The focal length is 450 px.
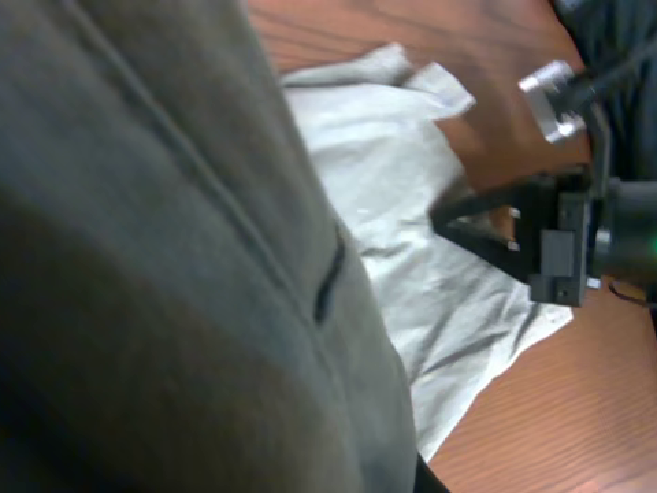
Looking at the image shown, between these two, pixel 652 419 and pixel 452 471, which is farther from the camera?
pixel 652 419

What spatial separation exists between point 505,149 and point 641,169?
0.472 feet

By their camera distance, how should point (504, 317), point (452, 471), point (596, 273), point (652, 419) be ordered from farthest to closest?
point (652, 419)
point (504, 317)
point (452, 471)
point (596, 273)

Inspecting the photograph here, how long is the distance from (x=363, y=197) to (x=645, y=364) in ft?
0.988

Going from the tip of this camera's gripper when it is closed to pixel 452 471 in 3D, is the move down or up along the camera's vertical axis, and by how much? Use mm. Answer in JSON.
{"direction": "down", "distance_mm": 115}

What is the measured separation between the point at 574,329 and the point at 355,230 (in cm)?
21.0

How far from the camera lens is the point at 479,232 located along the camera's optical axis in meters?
0.303

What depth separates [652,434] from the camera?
1.204 feet

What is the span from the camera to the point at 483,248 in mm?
294

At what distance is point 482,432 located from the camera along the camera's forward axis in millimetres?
305

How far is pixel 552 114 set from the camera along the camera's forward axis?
237mm

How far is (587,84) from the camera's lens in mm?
224

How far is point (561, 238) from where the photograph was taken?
23.2 cm

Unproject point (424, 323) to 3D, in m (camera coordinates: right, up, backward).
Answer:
(0.066, -0.053, -0.304)

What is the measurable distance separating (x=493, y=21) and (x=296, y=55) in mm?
206

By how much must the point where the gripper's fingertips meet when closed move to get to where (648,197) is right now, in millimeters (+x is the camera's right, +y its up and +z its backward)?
(170, 60, -137)

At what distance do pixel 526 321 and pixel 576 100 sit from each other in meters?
0.166

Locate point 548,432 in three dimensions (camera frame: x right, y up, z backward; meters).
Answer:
(0.165, -0.139, -0.326)

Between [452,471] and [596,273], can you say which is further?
[452,471]

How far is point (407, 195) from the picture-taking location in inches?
12.51

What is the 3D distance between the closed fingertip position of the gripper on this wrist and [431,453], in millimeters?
220

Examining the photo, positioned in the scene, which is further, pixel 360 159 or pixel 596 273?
pixel 360 159

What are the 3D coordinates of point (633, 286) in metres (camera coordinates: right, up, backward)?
(0.276, -0.037, -0.393)

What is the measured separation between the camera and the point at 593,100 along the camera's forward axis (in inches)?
8.97

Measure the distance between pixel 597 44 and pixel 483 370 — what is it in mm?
336

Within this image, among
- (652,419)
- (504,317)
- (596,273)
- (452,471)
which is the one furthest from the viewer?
(652,419)
